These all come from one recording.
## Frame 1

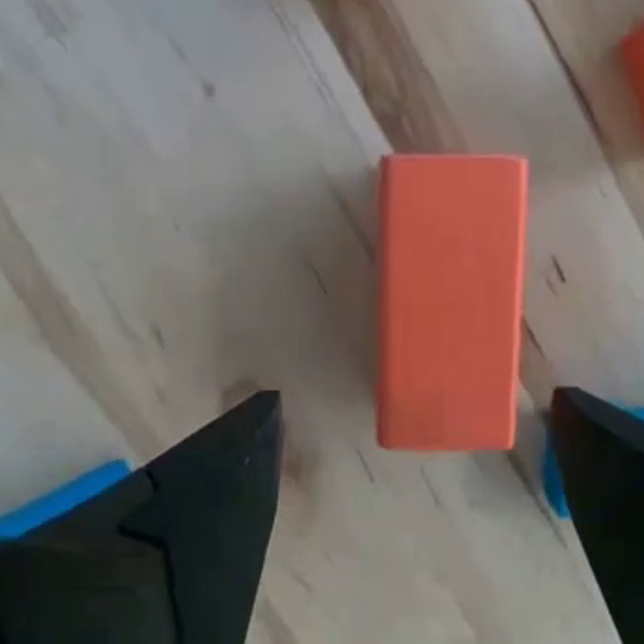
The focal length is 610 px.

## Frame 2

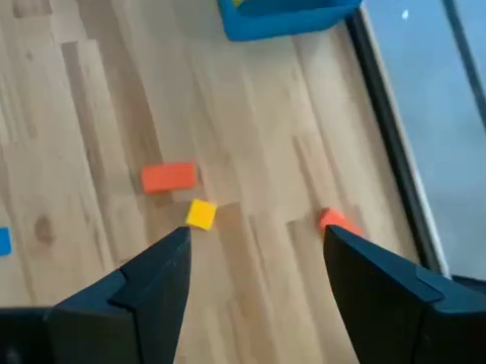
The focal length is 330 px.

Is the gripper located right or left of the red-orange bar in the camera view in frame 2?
Right

